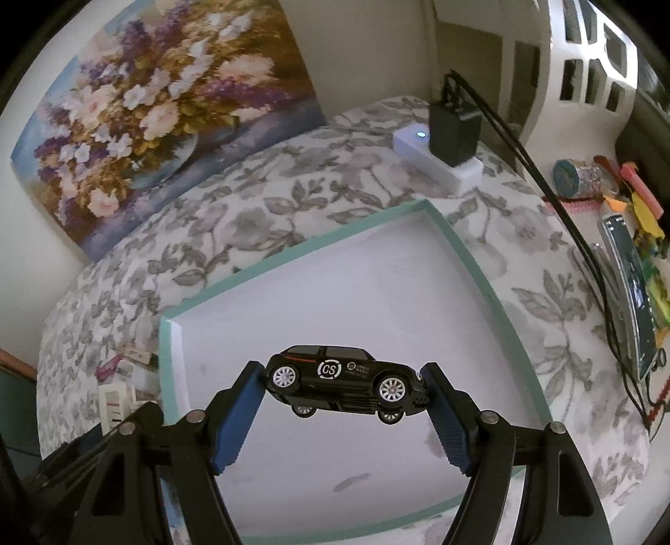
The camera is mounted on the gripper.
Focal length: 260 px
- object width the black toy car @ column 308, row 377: 0.028 meters
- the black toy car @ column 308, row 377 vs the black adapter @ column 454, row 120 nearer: the black toy car
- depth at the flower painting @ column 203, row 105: 0.274 meters
